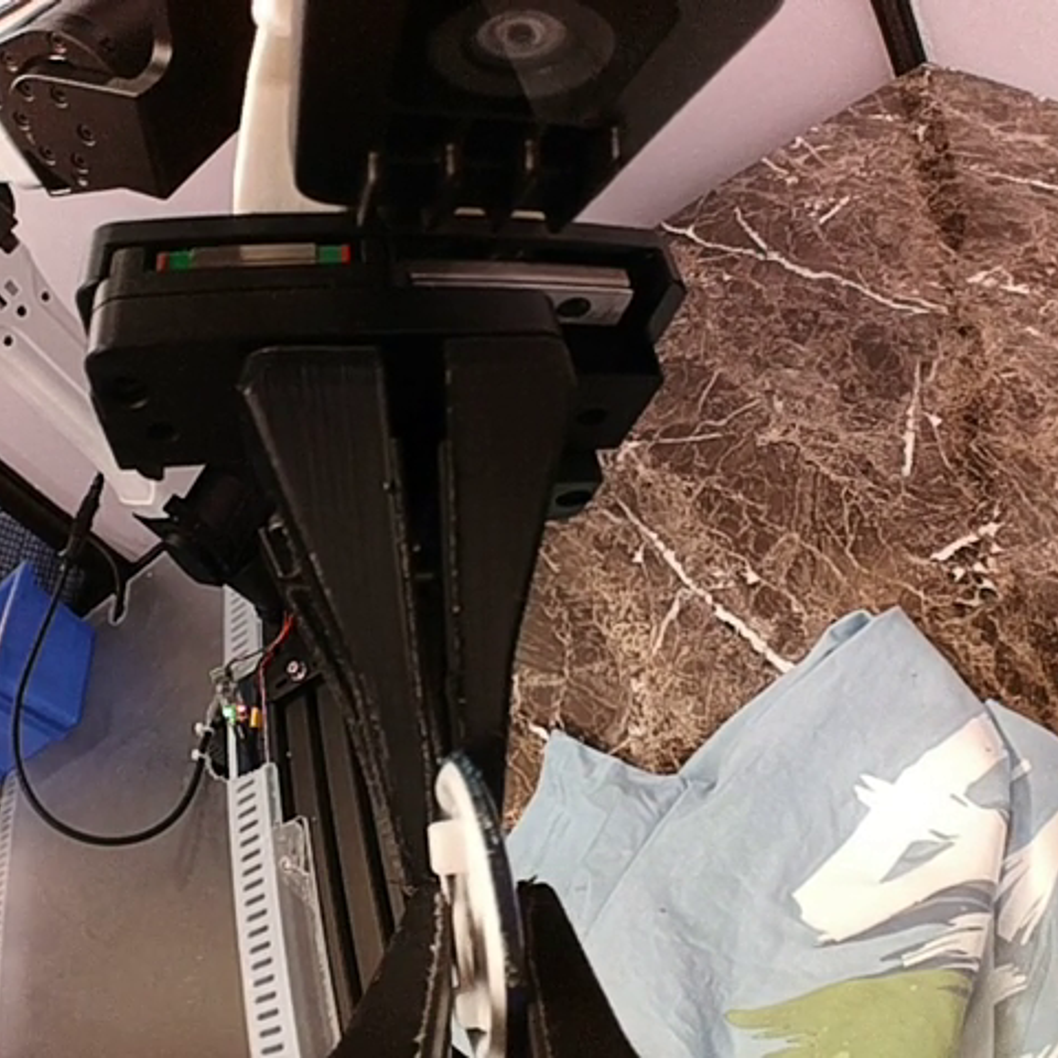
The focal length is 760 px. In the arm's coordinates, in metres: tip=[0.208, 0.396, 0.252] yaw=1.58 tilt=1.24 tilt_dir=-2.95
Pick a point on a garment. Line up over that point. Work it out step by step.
Garment: at (884, 869)
Going straight down, the gripper lands at: (735, 1006)
Offset right in the image ≈ 0.056 m
Offset up in the image ≈ 0.036 m
Image right, in the arm's axes = (cos(yaw), sin(yaw)) = (cos(1.58), sin(1.58)) = (-0.009, 1.000)
Image up, in the arm's axes = (-sin(yaw), cos(yaw)) = (-1.000, -0.009)
Move = offset right · image right + offset up · image up = 0.056 · (-0.009, 1.000) + 0.036 · (-1.000, -0.009) = (-0.037, 0.056) m
New position = tip + move = (0.208, 0.396) + (-0.037, 0.056) = (0.171, 0.452) m
Distance to move = √((-0.037)² + 0.056²) = 0.067 m
Already lined up (within 0.02 m)? 0.067 ≥ 0.02, so no
